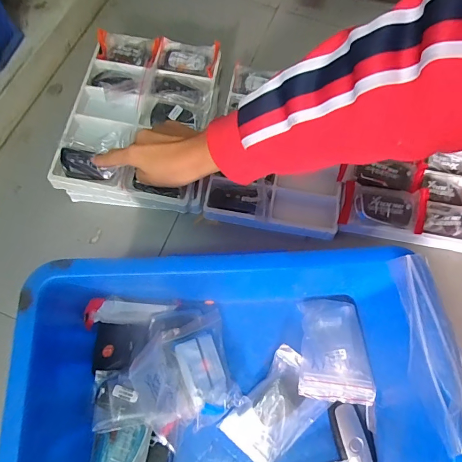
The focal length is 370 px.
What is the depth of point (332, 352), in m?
0.39
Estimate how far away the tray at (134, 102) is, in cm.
48.7
